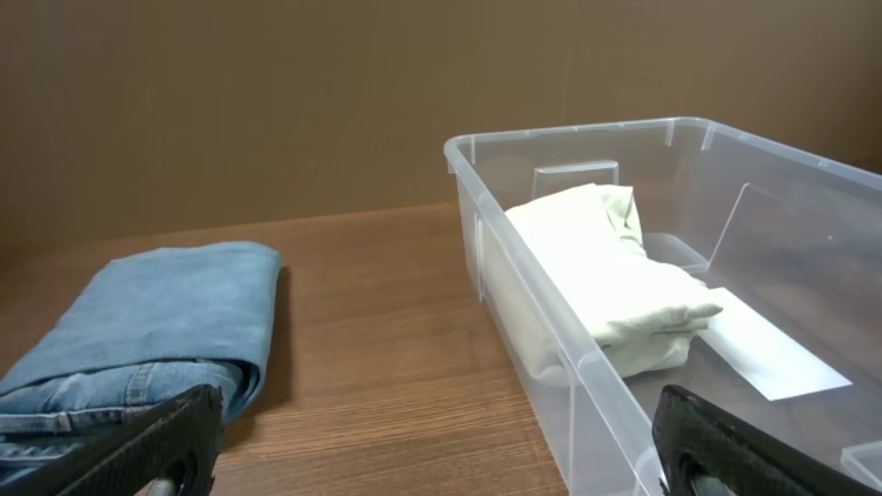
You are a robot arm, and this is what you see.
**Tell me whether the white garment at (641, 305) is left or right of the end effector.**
Right

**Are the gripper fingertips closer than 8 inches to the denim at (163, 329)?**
No

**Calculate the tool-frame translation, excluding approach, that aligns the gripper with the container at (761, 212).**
Right 28.2 centimetres, down 7.2 centimetres

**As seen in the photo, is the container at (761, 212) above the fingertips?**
Yes

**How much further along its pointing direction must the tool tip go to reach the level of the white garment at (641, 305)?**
17.2 centimetres

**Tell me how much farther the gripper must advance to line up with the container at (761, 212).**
29.8 centimetres

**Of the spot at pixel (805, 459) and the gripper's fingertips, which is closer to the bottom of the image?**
The spot at pixel (805, 459)

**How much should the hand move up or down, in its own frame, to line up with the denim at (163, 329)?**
Down 12.9 centimetres

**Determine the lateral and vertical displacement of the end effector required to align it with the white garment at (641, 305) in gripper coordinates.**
Right 12.8 centimetres, down 8.7 centimetres

